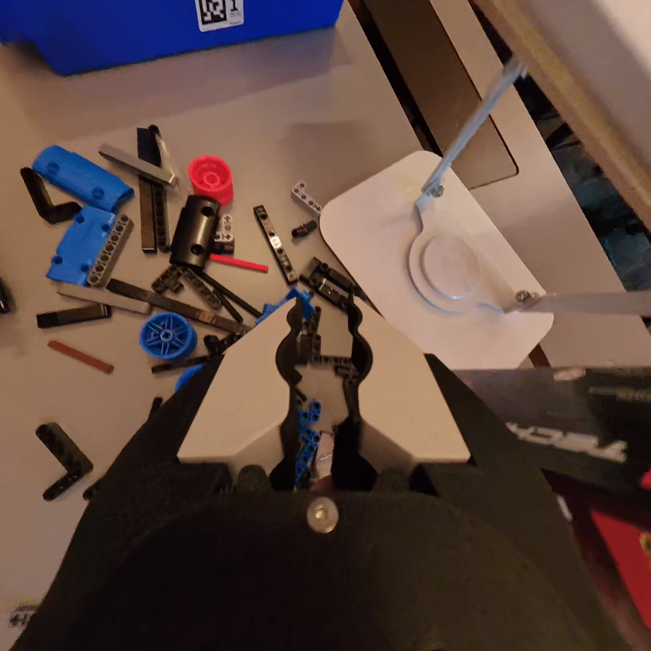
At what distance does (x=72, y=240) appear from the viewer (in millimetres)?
185

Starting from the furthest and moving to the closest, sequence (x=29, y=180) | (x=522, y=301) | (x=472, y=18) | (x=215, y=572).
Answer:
(x=472, y=18)
(x=522, y=301)
(x=29, y=180)
(x=215, y=572)

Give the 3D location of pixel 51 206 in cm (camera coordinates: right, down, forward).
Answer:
(-18.7, -8.1, 18.6)

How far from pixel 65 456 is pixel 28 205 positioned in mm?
171

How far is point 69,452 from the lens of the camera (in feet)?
0.534

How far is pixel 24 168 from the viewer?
18.4 cm

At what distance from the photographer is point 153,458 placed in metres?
0.062

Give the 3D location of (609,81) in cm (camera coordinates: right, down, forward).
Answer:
(9.5, -8.2, 9.1)

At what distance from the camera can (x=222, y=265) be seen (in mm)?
214

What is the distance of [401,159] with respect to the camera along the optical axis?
0.914ft

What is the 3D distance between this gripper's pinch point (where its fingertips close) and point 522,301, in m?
0.205

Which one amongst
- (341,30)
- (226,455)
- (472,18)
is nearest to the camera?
(226,455)

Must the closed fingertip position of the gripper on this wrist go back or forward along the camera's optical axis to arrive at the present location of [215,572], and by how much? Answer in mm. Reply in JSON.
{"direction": "back", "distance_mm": 110}

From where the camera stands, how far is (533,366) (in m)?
0.271

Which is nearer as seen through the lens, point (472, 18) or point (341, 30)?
point (341, 30)

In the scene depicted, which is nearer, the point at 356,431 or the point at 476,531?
the point at 476,531

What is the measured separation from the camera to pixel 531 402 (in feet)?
0.374

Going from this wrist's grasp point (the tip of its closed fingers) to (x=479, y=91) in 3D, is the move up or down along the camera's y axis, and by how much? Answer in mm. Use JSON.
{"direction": "up", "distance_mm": 265}

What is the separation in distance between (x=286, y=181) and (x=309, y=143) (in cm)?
4.9

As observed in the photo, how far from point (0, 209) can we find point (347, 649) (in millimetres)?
293

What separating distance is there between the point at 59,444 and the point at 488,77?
0.547 metres

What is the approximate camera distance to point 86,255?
18.5cm

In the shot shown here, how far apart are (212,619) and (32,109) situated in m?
0.326

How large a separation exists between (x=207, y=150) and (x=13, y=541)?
0.951 ft

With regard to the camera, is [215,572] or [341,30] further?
[341,30]

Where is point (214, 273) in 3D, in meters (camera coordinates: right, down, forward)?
(-0.086, -0.040, 0.211)

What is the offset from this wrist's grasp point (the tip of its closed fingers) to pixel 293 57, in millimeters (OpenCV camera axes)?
(-32, -249, 116)
